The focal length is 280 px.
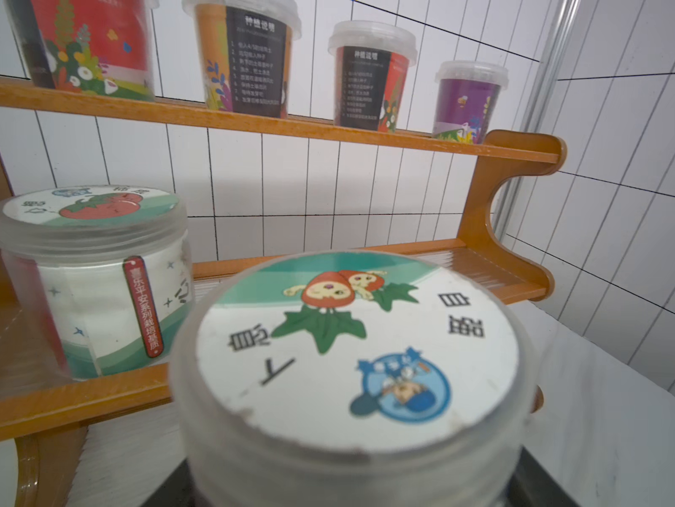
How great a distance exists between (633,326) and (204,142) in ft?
2.533

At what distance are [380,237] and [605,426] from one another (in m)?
0.445

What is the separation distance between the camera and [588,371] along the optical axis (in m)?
0.420

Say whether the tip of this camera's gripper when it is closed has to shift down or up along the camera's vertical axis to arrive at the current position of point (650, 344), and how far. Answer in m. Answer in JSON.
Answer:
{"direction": "down", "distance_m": 0.093}

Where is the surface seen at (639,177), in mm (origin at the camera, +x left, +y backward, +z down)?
(-533, -472, -126)

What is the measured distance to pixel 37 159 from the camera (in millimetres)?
383

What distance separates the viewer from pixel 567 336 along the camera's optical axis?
492 mm

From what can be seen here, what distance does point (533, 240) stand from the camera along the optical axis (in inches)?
24.97

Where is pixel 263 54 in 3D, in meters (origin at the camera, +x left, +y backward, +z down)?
(0.042, -0.168, -0.108)

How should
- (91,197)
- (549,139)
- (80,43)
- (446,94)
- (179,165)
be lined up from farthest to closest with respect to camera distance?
(179,165) > (549,139) > (446,94) > (91,197) > (80,43)

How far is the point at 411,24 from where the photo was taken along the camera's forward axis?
0.469 metres

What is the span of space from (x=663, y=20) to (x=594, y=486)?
0.668m

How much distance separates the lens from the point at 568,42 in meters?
0.565

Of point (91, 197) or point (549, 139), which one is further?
point (549, 139)

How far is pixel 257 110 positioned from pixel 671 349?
68.0 centimetres

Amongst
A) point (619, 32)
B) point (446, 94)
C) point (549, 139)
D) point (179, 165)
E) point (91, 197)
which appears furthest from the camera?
point (619, 32)

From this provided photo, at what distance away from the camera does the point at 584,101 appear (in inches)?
21.37

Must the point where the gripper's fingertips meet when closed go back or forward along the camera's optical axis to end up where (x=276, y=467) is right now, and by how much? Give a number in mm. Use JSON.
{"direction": "back", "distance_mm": 56}

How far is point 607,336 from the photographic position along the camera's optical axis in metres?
0.509

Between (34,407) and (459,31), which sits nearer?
(34,407)

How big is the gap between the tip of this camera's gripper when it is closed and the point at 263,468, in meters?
0.062

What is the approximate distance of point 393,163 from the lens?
56.8 centimetres

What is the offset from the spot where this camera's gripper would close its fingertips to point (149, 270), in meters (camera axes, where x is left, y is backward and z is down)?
(0.106, -0.065, -0.042)

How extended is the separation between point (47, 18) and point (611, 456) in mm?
569

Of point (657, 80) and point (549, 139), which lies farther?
point (657, 80)

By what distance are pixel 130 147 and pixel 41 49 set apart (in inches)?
12.26

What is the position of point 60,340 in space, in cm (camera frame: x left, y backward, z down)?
(14.3, -15.5, 4.2)
